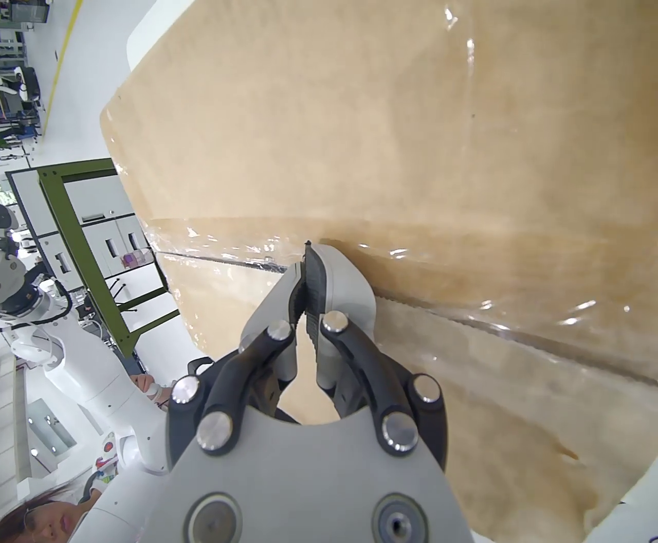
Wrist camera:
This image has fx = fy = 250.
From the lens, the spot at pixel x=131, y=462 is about 17 in away.
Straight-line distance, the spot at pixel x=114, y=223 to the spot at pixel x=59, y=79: 107 in.
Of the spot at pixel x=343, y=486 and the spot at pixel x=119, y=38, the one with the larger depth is the spot at pixel x=119, y=38.
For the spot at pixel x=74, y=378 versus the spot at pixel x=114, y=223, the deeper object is the spot at pixel x=114, y=223.
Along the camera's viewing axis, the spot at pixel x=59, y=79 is 96 in out.
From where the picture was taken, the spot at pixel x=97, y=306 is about 32 in away.
